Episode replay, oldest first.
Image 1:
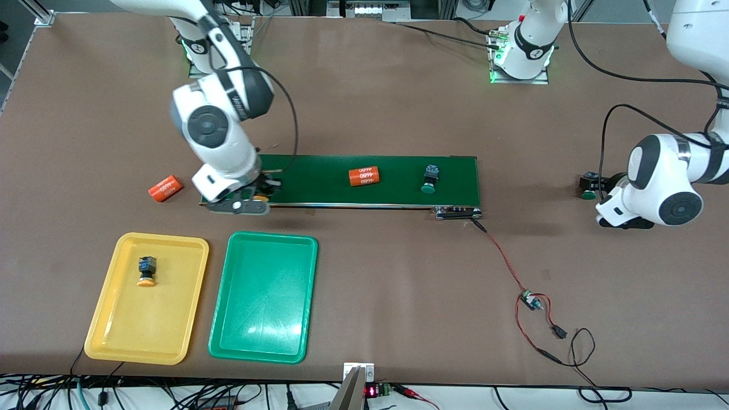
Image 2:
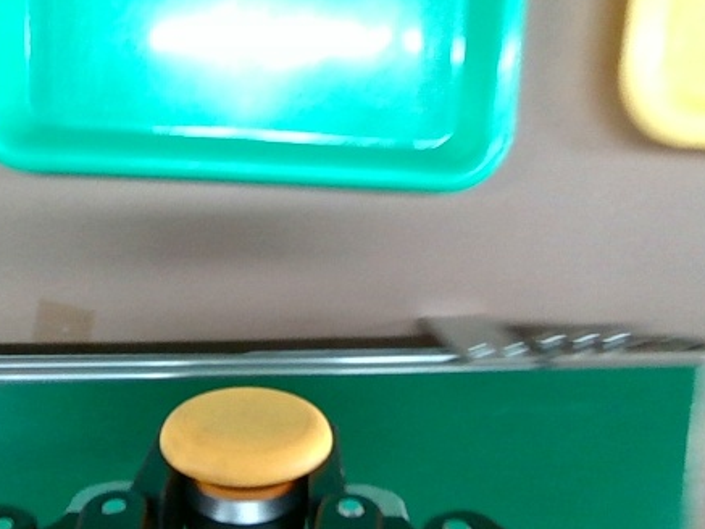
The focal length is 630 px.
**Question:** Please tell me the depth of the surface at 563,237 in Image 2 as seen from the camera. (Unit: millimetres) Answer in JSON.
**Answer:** {"value_mm": 338}

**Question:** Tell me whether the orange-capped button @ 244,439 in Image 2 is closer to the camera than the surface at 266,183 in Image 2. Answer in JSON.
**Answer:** {"value": true}

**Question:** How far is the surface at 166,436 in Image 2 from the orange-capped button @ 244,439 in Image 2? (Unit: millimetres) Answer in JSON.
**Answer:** {"value_mm": 18}

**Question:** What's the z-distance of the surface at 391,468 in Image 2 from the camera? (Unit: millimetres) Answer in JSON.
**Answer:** {"value_mm": 276}

